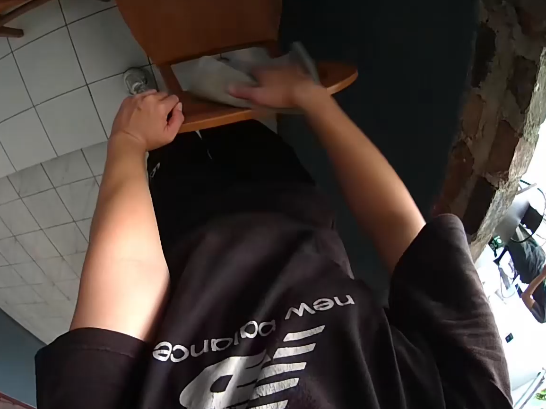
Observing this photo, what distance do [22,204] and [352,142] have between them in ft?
6.423

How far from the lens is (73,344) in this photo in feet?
0.553

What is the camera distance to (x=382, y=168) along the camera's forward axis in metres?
0.356

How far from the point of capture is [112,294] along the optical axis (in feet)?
0.657

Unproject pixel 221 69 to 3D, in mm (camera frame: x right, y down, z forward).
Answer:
(-82, -237, 466)

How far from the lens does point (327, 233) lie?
51.6 centimetres

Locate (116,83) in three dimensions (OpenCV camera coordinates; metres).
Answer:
(-0.616, -0.507, 0.992)

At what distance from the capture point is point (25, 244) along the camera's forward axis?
5.066ft

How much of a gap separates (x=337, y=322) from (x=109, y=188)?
27.5cm

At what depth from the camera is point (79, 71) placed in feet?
2.952

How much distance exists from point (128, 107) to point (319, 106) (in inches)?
11.38

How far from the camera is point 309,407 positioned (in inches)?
6.05

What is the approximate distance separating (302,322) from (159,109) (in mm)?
358

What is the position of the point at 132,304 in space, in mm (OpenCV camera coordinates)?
(-110, 82, 205)

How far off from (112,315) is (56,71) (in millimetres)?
1189

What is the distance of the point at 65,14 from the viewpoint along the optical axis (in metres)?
0.722

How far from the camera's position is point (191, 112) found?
476mm
